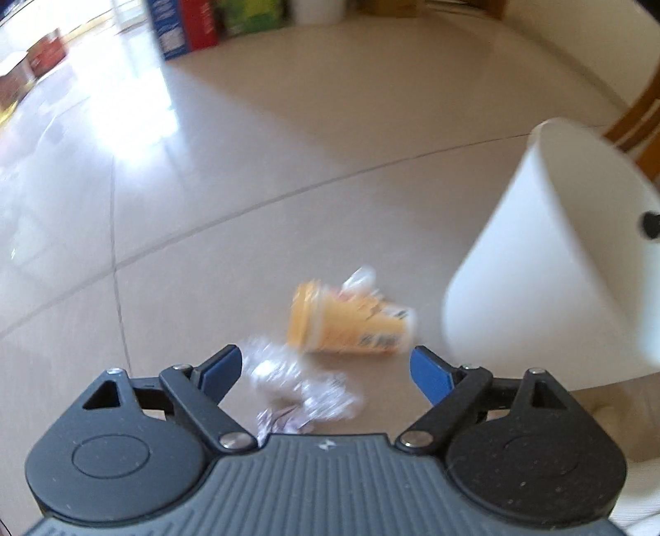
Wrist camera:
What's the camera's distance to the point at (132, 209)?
19.9 inches
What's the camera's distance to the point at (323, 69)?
27.8 inches
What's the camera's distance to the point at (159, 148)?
22.6 inches
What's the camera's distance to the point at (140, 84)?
28.5 inches
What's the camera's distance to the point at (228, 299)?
17.2 inches
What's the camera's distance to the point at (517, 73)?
32.4 inches
